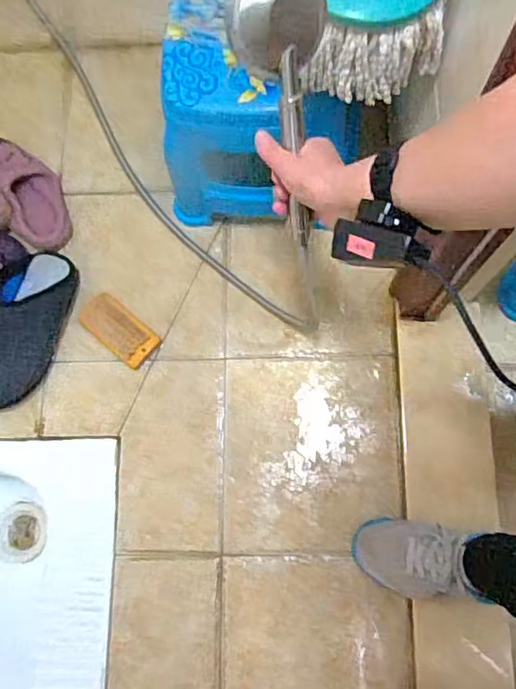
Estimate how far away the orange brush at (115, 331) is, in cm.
90.8
